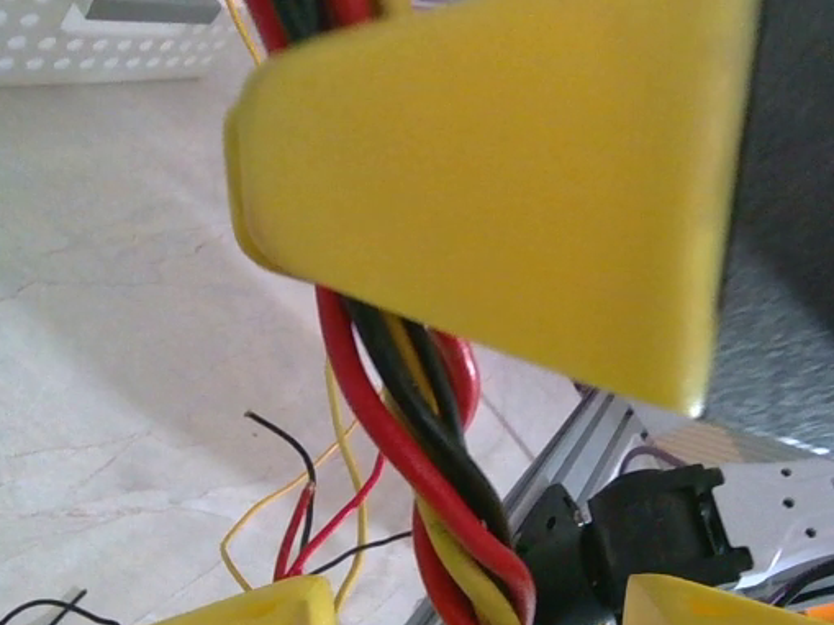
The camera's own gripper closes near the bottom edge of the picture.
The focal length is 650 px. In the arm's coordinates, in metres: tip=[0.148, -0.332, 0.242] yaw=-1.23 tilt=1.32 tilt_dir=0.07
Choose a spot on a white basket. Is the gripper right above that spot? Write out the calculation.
White basket: at (27, 35)
Going straight down, the gripper lands at: (479, 610)
Error right in the image ≈ -0.128 m
Error up in the image ≈ 0.273 m
Image right, in the arm's axes = (cos(yaw), sin(yaw)) = (cos(-1.23), sin(-1.23)) = (0.334, -0.942)
Image up, in the arm's axes = (-sin(yaw), cos(yaw)) = (0.942, 0.334)
Move = error right × image right + error up × image up = -0.128 × (0.334, -0.942) + 0.273 × (0.942, 0.334) = (0.214, 0.212) m
New position = tip + move = (0.148, -0.332) + (0.214, 0.212) = (0.362, -0.120) m
Distance to move = √(0.214² + 0.212²) = 0.301 m
Lined up (within 0.02 m)? 0.301 ≥ 0.02, so no
